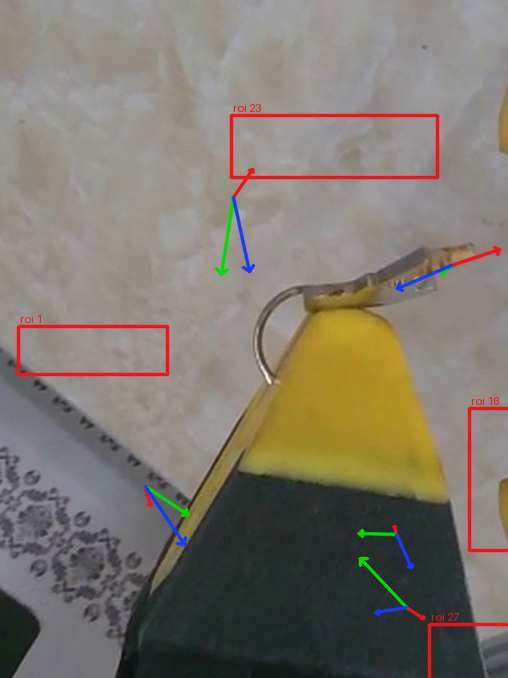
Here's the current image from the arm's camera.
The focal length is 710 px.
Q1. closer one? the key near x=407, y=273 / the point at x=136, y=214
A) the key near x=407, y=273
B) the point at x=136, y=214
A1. A) the key near x=407, y=273

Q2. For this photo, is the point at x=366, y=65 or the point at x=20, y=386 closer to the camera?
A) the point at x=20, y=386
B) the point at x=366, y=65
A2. B) the point at x=366, y=65

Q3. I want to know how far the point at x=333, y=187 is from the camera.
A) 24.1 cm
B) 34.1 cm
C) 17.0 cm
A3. B) 34.1 cm

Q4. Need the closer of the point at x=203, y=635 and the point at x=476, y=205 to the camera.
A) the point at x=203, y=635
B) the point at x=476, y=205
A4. A) the point at x=203, y=635

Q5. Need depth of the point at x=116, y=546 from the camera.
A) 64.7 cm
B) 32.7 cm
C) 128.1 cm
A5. A) 64.7 cm

